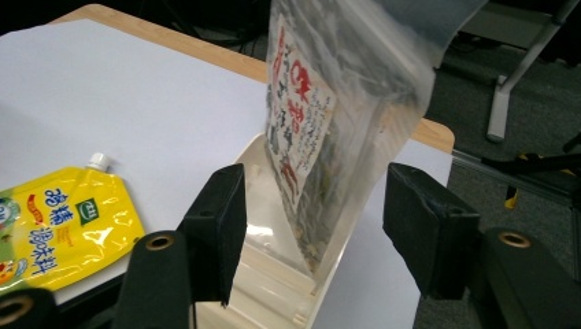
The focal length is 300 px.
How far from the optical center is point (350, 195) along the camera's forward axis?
0.172 metres

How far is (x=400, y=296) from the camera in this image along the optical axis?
0.300m

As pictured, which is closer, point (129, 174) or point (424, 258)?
point (424, 258)

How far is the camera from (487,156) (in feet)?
4.256

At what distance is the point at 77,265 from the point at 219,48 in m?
0.435

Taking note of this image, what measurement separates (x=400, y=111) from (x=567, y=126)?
1.868m

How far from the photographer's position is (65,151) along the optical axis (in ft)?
1.270

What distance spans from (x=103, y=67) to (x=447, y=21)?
54.7 centimetres

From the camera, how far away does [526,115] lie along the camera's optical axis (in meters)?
1.479

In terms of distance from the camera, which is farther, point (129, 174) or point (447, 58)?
point (447, 58)

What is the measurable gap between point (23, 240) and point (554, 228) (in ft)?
4.834

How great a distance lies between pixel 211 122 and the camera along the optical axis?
1.412ft

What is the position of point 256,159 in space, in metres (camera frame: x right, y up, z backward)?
(-0.040, 0.006, -0.363)

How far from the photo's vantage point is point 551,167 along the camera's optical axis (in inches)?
42.13

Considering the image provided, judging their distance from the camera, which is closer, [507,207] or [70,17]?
[70,17]

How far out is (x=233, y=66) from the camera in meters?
0.529

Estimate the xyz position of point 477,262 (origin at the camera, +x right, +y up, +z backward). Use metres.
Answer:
(0.043, -0.022, -0.067)

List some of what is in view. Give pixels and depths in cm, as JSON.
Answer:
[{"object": "bag", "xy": [322, 117], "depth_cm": 18.1}]
